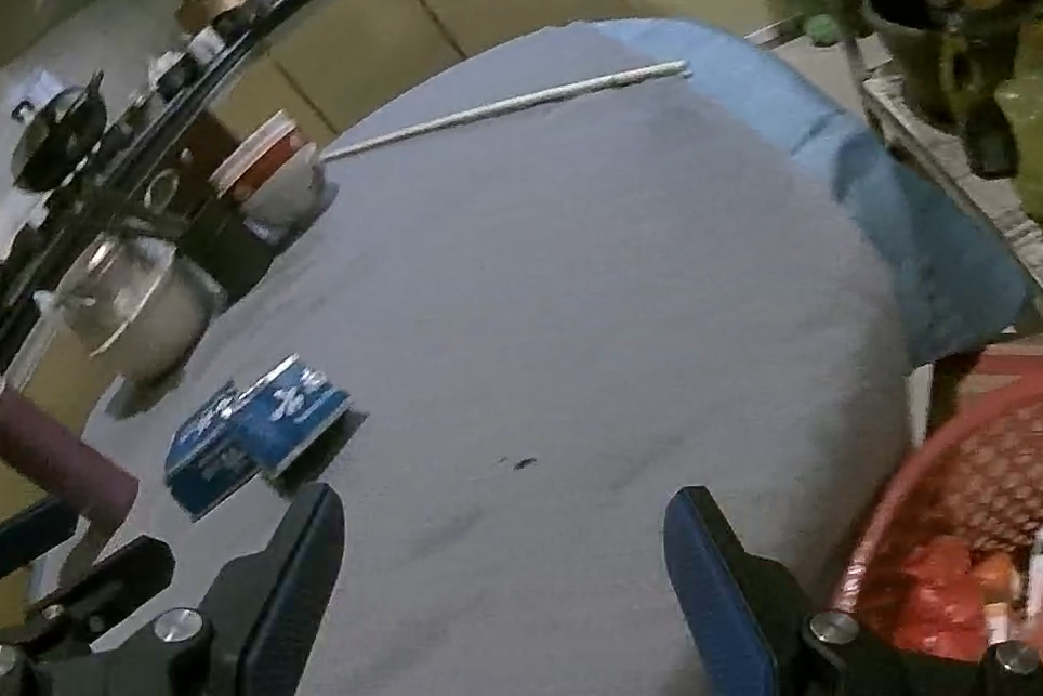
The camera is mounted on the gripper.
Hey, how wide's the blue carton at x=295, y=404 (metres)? ~0.071 m.
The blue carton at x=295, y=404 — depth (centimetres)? ~40.8 cm.
